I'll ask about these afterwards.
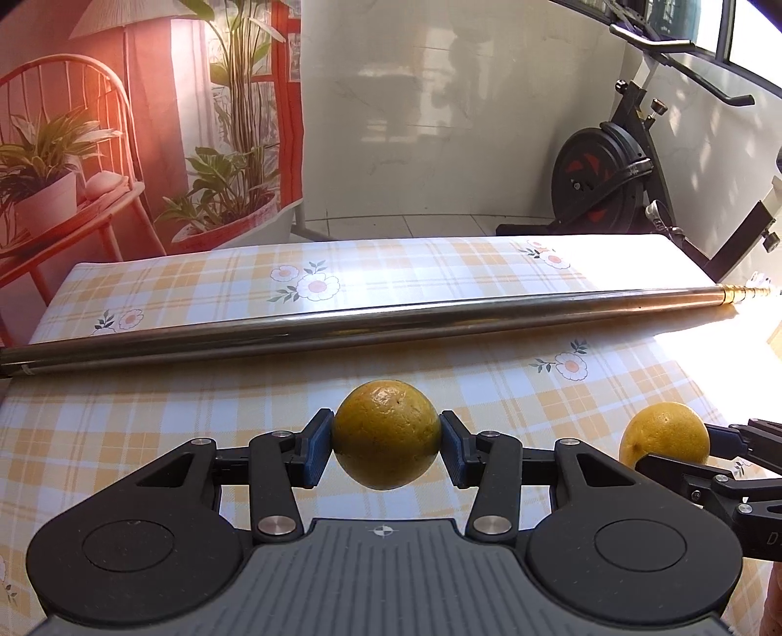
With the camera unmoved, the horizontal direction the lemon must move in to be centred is left.
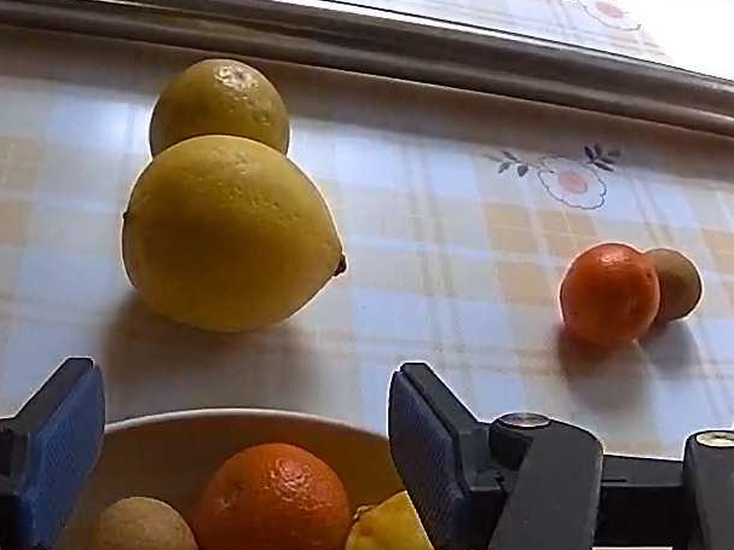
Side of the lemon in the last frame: left.
